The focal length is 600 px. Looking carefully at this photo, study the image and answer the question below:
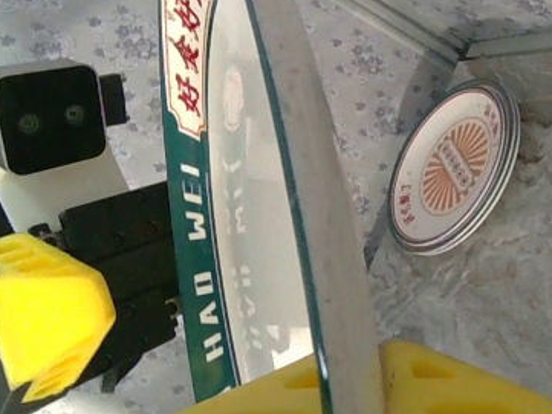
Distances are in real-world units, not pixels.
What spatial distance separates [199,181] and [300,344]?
6.6 cm

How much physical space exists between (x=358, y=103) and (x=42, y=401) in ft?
2.00

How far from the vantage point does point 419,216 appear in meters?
0.63

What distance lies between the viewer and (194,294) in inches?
8.55

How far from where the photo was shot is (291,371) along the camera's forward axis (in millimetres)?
83

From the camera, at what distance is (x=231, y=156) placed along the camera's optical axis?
17.9cm

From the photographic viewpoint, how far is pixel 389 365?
0.272 feet

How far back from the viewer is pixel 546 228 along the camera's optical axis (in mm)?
491

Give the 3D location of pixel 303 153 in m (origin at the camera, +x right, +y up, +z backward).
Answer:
(0.003, 0.006, -0.061)

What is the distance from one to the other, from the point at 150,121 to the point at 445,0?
369mm

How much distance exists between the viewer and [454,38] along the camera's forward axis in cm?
75.1

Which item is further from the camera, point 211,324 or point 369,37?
point 369,37

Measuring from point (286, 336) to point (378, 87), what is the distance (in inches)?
25.09

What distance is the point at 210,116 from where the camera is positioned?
0.18m

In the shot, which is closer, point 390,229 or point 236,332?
point 236,332

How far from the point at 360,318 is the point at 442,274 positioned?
565 mm

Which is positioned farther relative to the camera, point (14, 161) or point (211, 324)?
point (14, 161)

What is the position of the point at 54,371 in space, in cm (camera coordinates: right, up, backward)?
(-6.7, -5.0, -20.1)

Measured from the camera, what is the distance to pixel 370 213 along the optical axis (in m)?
0.79

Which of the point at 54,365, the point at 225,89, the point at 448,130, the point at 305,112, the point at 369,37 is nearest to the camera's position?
the point at 305,112

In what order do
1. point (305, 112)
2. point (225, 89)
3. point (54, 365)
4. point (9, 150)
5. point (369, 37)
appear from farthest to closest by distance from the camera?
point (369, 37), point (9, 150), point (54, 365), point (225, 89), point (305, 112)

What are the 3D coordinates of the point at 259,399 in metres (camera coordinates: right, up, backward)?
(-0.002, -0.023, -0.076)
